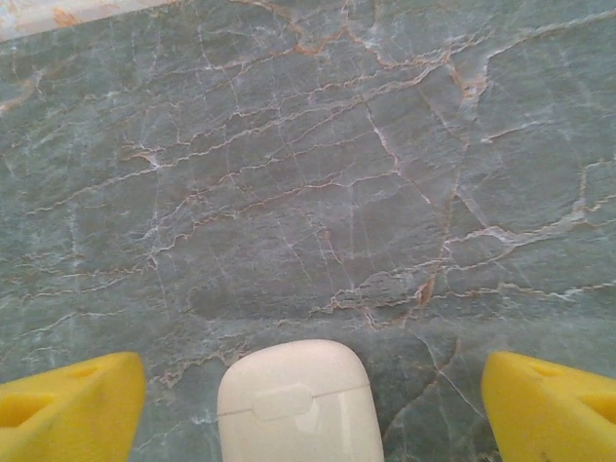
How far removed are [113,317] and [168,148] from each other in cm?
7.6

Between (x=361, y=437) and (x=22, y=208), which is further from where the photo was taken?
(x=22, y=208)

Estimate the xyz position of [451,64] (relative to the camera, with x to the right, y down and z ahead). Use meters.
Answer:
(0.057, -0.066, 0.150)

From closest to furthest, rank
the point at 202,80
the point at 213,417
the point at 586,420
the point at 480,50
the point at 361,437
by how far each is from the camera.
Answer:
the point at 586,420 → the point at 361,437 → the point at 213,417 → the point at 480,50 → the point at 202,80

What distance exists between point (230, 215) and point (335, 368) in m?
0.074

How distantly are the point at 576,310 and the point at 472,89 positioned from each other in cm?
8.6

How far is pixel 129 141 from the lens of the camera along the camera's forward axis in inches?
7.08

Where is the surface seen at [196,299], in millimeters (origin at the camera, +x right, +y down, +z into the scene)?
(-42, 26, 143)

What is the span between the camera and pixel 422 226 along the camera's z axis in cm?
13.1

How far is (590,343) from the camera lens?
10.7cm

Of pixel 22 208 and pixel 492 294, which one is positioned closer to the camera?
pixel 492 294

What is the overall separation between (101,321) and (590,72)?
20.6cm

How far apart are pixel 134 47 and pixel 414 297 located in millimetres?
194

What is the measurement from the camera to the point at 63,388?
73 millimetres

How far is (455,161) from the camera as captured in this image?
0.445 ft

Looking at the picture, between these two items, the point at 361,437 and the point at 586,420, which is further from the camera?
the point at 361,437

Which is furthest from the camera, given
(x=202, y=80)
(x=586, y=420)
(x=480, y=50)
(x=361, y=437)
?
(x=202, y=80)

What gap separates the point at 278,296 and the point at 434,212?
62 millimetres

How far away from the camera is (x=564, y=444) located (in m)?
0.065

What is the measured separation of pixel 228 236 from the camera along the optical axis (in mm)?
149

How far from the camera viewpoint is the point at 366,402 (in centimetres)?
10.5

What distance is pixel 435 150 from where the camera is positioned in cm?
13.9

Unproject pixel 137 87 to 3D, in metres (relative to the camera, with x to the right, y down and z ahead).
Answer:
(-0.086, -0.073, 0.192)
